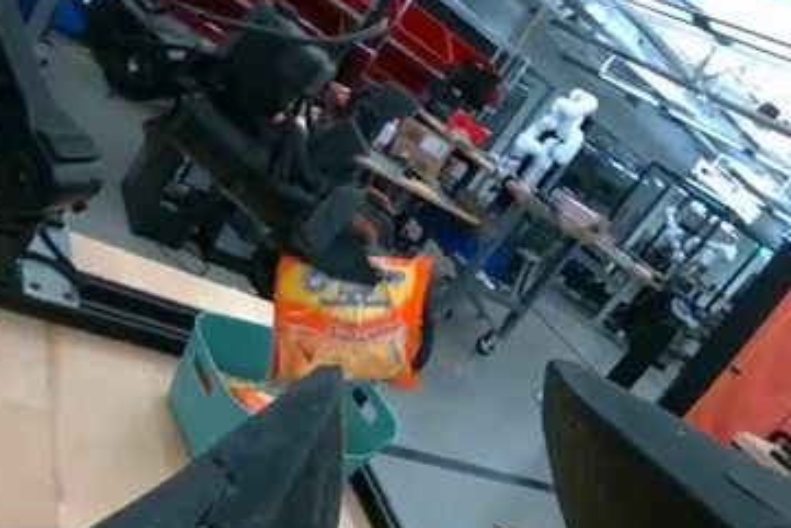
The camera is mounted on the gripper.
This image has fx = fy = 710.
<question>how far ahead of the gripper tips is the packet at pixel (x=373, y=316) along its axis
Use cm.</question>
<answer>38.8cm.</answer>
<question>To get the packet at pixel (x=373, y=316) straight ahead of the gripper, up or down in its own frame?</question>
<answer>Go down.</answer>
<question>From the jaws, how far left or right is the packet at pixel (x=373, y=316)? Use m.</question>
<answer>Around 0.011m to the left.</answer>
